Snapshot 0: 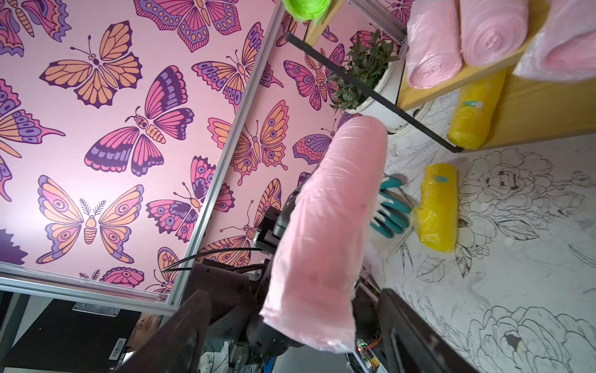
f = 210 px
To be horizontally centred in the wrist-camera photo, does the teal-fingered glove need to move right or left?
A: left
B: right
A

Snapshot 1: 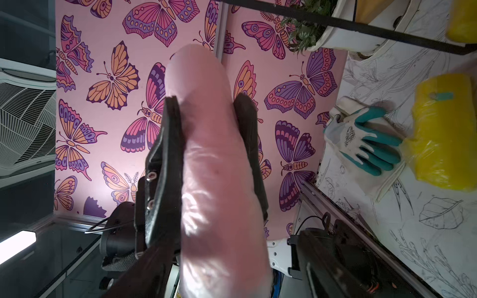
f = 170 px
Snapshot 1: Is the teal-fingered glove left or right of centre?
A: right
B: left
A

